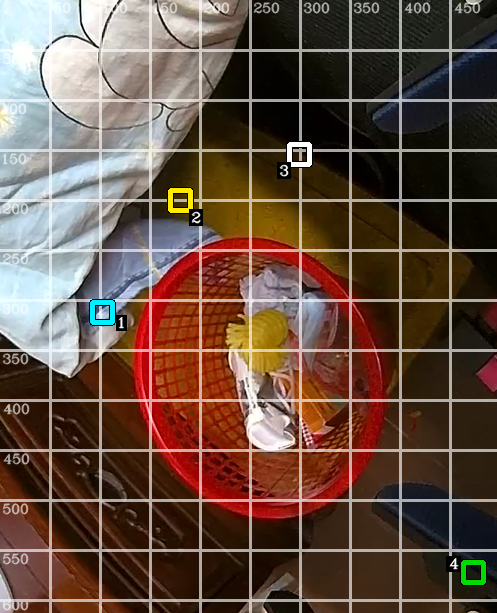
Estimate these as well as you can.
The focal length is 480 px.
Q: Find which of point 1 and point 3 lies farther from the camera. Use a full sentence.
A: When point 1 and point 3 are compared by camera distance, the farther is point 3.
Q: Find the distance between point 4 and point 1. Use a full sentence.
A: Taking depth into account, point 4 and point 1 are 38.6 centimetres apart.
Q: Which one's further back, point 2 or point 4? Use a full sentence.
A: In terms of distance to the camera, between point 2 and point 4 the larger belongs to point 2.
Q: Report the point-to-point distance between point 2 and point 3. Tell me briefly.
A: The distance separating point 2 and point 3 is roughly 14.6 centimetres.
